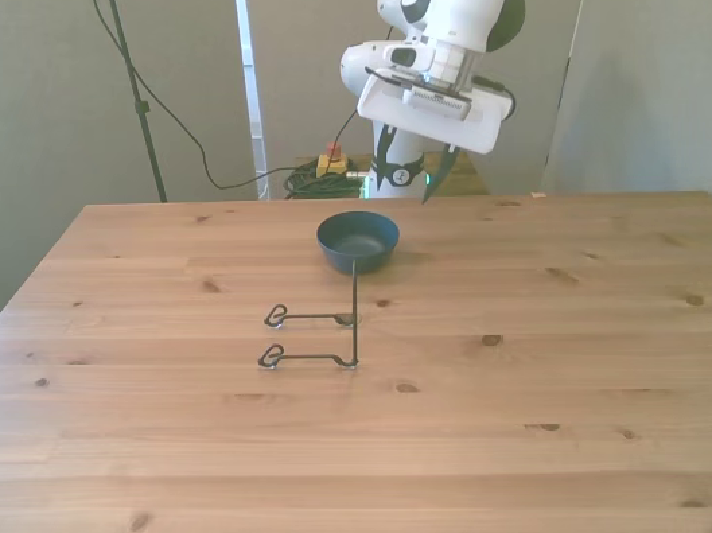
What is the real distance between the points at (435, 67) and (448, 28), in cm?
4.8
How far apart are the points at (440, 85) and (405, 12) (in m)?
0.125
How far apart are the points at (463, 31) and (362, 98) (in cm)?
15.4
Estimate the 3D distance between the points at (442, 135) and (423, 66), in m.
0.099
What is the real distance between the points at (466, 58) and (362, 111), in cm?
15.1
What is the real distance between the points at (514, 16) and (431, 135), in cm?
20.5
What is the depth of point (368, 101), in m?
0.732
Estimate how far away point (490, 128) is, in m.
0.717
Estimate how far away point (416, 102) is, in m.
0.725
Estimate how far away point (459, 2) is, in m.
0.644
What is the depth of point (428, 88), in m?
0.702
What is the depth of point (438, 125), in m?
0.728
